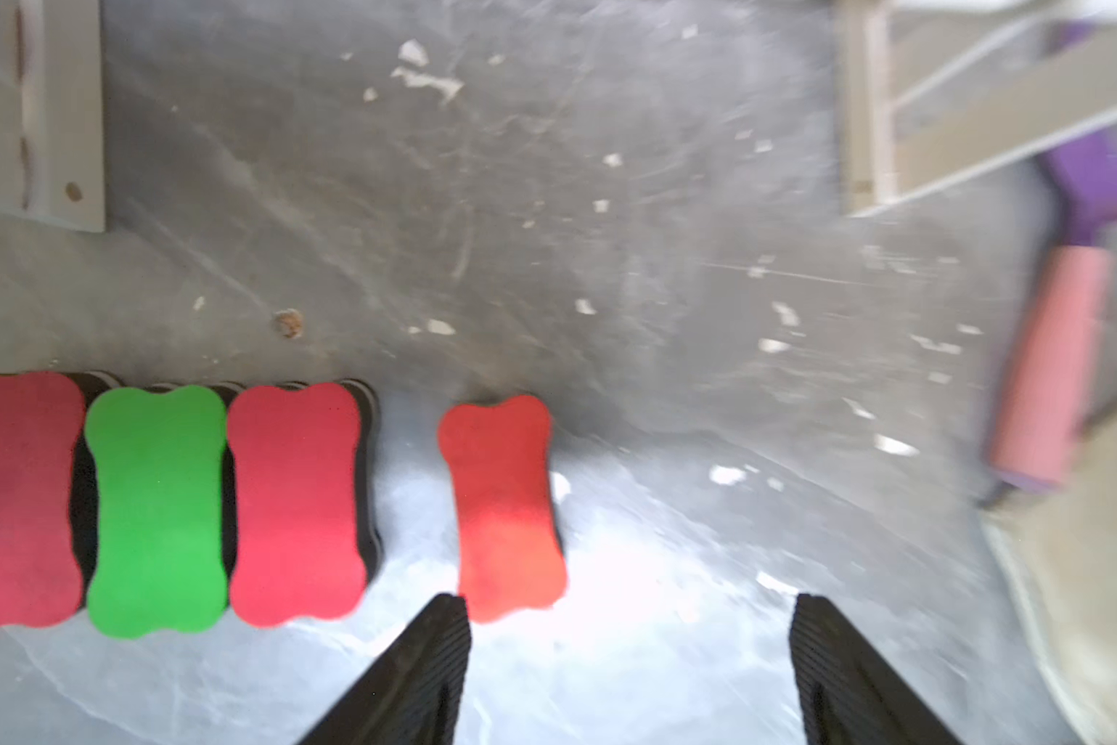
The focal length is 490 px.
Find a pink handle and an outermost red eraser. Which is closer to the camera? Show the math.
Pink handle: pixel (1051, 377), depth ≈ 21.1 cm
Outermost red eraser: pixel (495, 441), depth ≈ 16.6 cm
Depths: 16.6 < 21.1
Answer: outermost red eraser
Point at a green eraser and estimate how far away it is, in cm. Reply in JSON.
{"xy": [156, 438], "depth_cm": 15.2}
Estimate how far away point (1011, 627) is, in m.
0.226
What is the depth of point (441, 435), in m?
0.163
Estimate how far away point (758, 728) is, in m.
0.203
